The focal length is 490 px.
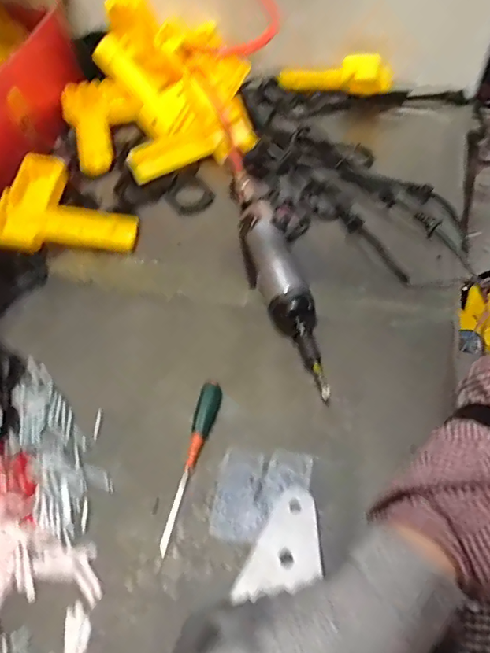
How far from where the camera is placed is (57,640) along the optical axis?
32.5 centimetres

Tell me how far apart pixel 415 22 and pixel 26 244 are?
3.057 ft

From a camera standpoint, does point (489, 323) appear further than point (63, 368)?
Yes

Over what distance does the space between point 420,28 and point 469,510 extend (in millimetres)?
1066

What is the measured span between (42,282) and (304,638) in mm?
399

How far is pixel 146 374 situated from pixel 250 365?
9.2 centimetres

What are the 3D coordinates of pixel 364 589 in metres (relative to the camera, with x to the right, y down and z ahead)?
(0.066, 0.145, 0.264)

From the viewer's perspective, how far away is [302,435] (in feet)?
1.297

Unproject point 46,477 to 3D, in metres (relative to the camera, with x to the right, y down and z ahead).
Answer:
(-0.156, 0.119, 0.387)

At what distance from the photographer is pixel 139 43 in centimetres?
63.4

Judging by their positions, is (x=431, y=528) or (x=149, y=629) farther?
(x=149, y=629)

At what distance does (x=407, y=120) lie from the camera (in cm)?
63.1

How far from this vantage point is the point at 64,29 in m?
0.635

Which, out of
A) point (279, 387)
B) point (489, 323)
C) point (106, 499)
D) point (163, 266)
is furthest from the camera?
point (489, 323)

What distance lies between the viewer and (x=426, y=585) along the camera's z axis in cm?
25.9

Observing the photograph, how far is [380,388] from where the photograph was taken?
0.416m

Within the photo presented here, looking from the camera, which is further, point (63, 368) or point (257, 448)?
point (63, 368)

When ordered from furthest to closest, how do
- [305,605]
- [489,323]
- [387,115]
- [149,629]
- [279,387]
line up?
[489,323], [387,115], [279,387], [149,629], [305,605]

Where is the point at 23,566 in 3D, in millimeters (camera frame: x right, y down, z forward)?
(-159, 173, 351)

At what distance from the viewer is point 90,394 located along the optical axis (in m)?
0.426

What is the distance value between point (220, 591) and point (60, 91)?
0.603 m

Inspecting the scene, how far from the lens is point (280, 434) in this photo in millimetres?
397

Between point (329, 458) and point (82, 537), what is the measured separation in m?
0.196
